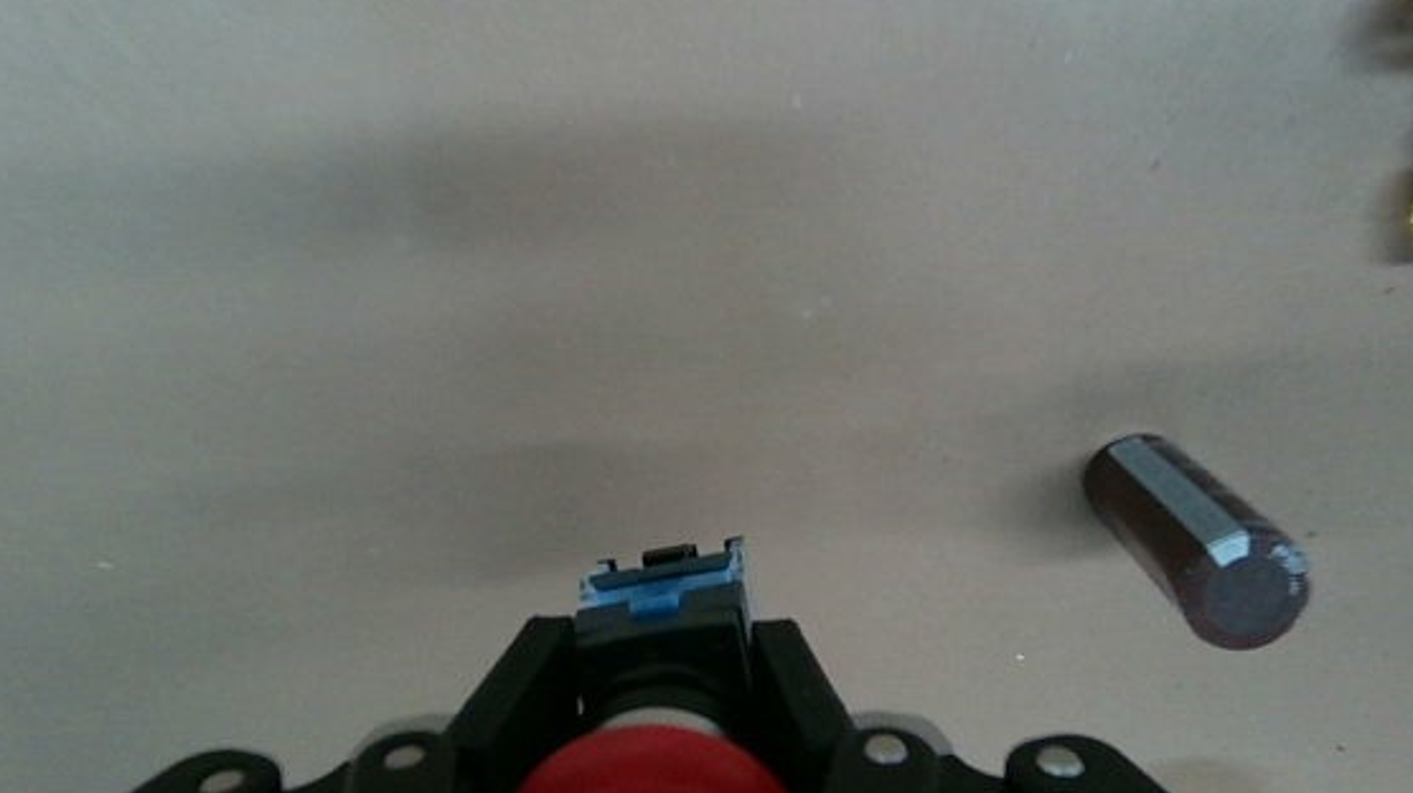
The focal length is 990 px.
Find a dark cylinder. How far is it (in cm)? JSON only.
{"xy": [1223, 565], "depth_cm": 21.3}
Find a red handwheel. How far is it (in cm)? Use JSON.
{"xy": [664, 781], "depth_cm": 11.1}
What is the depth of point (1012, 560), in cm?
28.4
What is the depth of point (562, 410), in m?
0.276
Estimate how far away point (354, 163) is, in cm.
25.8
